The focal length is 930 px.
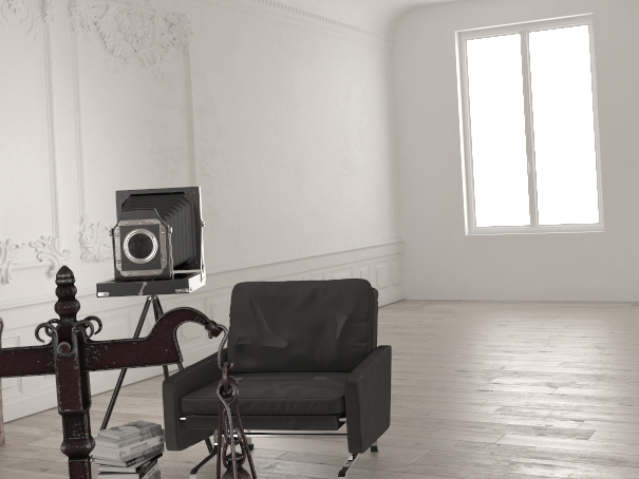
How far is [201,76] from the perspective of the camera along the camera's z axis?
847cm

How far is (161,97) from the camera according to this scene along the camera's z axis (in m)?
7.96

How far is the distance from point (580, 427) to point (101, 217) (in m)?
3.89

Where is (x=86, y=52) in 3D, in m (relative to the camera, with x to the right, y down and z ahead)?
(-1.80, -1.45, 7.15)

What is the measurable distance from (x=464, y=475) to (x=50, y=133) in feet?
12.8

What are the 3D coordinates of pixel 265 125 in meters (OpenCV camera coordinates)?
(-0.55, -1.17, 9.44)

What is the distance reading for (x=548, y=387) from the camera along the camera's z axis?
661cm

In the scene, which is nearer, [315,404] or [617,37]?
[315,404]

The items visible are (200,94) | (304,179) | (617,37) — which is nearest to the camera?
(200,94)

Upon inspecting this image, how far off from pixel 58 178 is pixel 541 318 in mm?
5479

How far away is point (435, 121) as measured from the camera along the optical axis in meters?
12.0

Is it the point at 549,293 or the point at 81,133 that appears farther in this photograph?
the point at 549,293

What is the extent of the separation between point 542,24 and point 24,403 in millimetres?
7817

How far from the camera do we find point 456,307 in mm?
11257

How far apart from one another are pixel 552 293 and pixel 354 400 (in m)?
7.63

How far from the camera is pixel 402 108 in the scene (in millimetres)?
12226

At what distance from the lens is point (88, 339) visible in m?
1.06

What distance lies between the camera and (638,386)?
650 cm

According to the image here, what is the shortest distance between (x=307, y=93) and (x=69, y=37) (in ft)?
12.1

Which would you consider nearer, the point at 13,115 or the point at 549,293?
the point at 13,115

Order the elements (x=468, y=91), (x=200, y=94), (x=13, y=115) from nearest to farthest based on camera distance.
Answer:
(x=13, y=115), (x=200, y=94), (x=468, y=91)

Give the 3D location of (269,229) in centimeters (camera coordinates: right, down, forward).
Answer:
(-50, -10, 947)

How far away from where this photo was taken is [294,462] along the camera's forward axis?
5.11m
